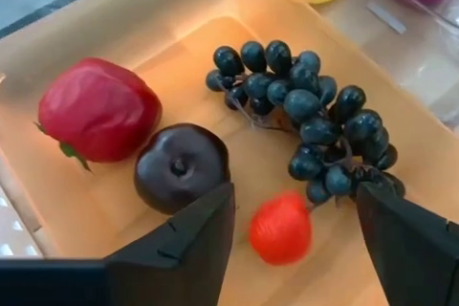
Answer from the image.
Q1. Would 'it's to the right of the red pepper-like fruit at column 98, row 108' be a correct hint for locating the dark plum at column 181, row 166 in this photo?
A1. Yes.

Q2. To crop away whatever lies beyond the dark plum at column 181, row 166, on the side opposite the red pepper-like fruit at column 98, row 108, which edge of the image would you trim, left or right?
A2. Right.

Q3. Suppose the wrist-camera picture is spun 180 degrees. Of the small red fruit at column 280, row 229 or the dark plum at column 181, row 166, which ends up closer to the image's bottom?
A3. The dark plum.

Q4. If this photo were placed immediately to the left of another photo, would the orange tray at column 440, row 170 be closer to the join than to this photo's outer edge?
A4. Yes.

